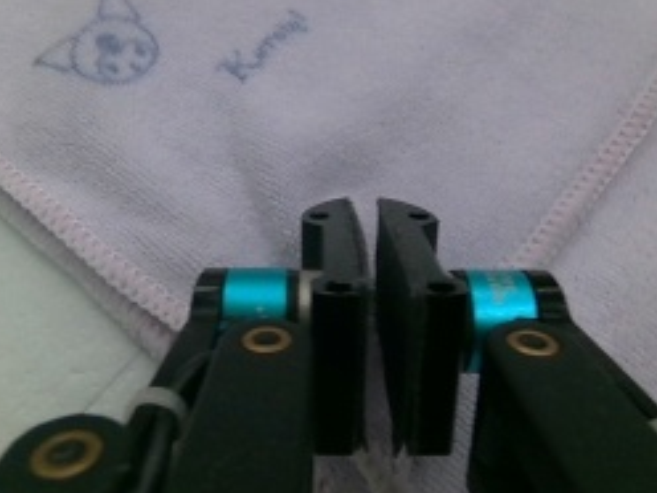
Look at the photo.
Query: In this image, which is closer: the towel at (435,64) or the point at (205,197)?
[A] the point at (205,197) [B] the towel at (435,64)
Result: [A]
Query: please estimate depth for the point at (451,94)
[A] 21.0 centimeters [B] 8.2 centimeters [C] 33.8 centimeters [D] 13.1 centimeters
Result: [D]
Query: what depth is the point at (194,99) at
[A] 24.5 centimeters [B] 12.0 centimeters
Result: [B]
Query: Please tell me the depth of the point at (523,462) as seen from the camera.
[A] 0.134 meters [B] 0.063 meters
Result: [B]
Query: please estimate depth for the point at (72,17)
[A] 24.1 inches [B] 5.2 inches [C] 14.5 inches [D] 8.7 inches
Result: [B]
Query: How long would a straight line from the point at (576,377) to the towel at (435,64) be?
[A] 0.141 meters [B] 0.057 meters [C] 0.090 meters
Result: [C]
